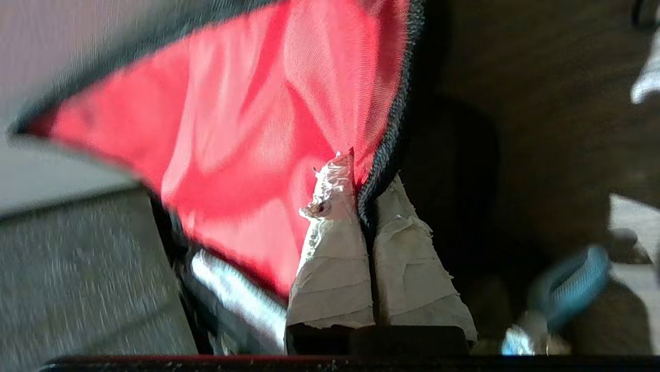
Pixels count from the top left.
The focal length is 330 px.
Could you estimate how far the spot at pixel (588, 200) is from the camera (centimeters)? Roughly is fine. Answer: 20 cm
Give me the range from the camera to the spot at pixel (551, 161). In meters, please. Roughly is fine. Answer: 0.21 m
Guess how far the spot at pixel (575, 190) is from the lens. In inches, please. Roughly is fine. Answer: 8 in
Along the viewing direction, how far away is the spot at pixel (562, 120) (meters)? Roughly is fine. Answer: 0.21 m
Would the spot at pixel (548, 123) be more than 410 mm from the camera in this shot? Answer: No
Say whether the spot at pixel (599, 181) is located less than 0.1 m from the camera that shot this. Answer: No
